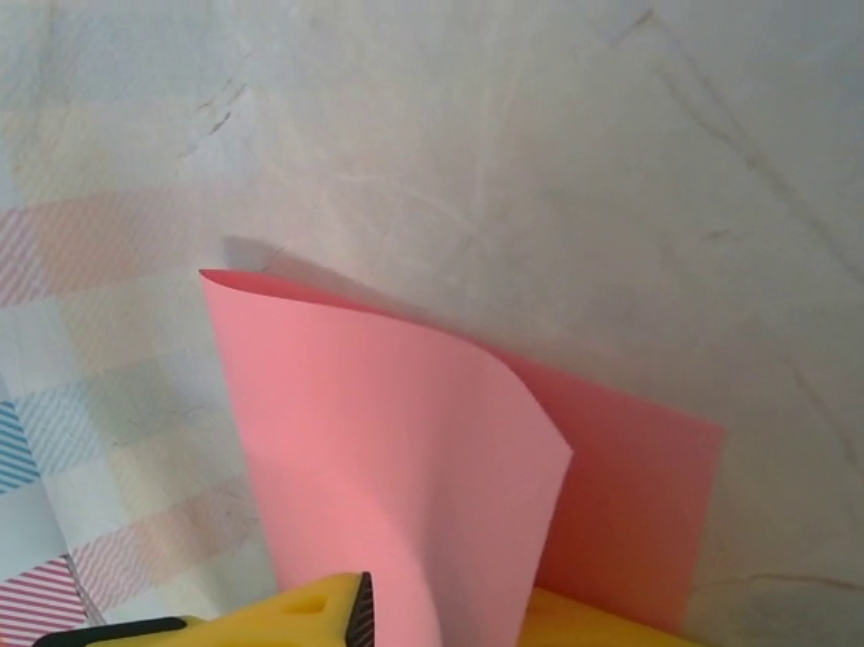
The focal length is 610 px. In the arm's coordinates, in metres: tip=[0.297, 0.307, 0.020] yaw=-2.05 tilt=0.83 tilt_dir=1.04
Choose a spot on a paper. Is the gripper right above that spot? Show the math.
Paper: pixel (406, 455)
Going straight down, the gripper lands at: (437, 586)
Offset right in the image: about -0.009 m
Offset up in the image: about 0.019 m
Image right, in the arm's axes = (cos(yaw), sin(yaw)) = (cos(-2.05), sin(-2.05)) = (-0.461, -0.887)
Image up, in the arm's axes = (-sin(yaw), cos(yaw)) = (0.887, -0.461)
Move = offset right * image right + offset up * image up = -0.009 * (-0.461, -0.887) + 0.019 * (0.887, -0.461) = (0.021, -0.001) m
Target = tip + move = (0.297, 0.307) + (0.021, -0.001) = (0.318, 0.306) m
Length of the move = sqrt(0.021^2 + (-0.001)^2) = 0.021 m
Lined up (within 0.02 m)? 0.021 >= 0.02, so no
